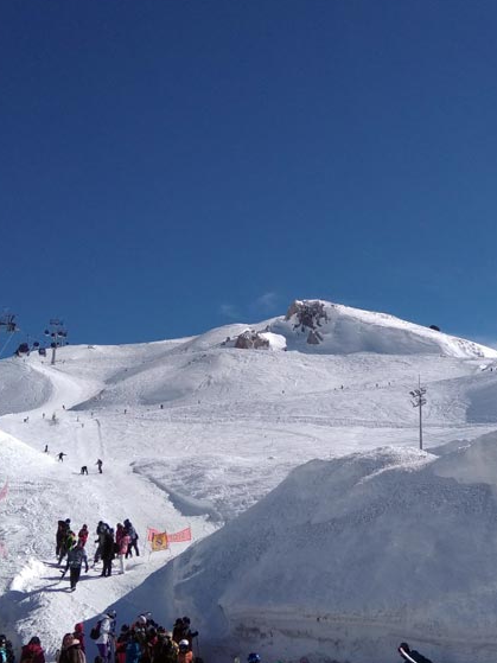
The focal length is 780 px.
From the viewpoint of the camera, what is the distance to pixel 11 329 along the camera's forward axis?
7511cm

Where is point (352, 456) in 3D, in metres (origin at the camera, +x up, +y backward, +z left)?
(-3.01, -18.41, -2.50)

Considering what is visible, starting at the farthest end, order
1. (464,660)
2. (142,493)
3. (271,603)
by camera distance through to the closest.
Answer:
(142,493), (271,603), (464,660)

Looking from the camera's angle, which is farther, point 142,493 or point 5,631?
point 142,493

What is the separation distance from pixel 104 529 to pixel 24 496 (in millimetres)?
9833

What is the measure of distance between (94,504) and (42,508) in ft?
8.01

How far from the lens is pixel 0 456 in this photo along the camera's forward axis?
143 ft

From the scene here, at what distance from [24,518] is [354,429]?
43.4 metres

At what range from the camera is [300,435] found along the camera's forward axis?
62460 mm

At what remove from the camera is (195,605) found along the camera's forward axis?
55.2 ft

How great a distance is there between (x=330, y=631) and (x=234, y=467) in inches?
1165

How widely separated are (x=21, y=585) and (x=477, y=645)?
12871mm

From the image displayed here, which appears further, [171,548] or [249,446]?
[249,446]

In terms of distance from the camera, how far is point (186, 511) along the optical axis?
35043 mm

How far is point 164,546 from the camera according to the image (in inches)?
1066

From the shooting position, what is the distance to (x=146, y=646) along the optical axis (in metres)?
15.1

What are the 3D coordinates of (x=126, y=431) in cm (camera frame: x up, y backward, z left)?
(-888, -6930, 1068)

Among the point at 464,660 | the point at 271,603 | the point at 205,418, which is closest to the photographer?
the point at 464,660

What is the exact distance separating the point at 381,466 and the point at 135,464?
33.1 meters

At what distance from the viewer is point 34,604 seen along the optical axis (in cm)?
1908

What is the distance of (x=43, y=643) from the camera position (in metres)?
17.7

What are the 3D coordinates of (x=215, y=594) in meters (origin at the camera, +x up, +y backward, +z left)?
(-5.66, -16.54, 0.71)

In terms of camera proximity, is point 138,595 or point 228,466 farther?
point 228,466
